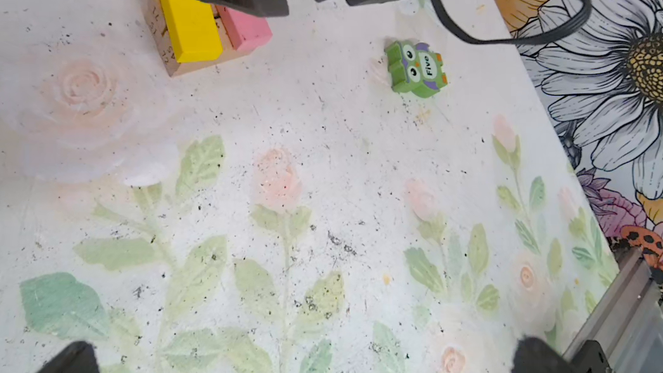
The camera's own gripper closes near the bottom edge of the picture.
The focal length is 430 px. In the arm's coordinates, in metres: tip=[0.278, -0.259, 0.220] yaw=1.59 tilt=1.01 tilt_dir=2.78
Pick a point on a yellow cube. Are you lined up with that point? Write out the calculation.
Yellow cube: at (190, 14)
Spot straight below the gripper: (125, 350)
Error right in the image ≈ 0.001 m
Error up in the image ≈ 0.196 m
Image right, in the arm's axes = (cos(yaw), sin(yaw)) = (cos(1.59), sin(1.59)) = (-0.019, 1.000)
Image up, in the arm's axes = (-sin(yaw), cos(yaw)) = (-1.000, -0.019)
Move = error right × image right + error up × image up = 0.001 × (-0.019, 1.000) + 0.196 × (-1.000, -0.019) = (-0.196, -0.003) m
Goal = tip + move = (0.278, -0.259) + (-0.196, -0.003) = (0.082, -0.262) m
Distance to move = √((-0.196)² + (-0.003)²) = 0.196 m
Lined up (within 0.02 m)? 0.196 ≥ 0.02, so no
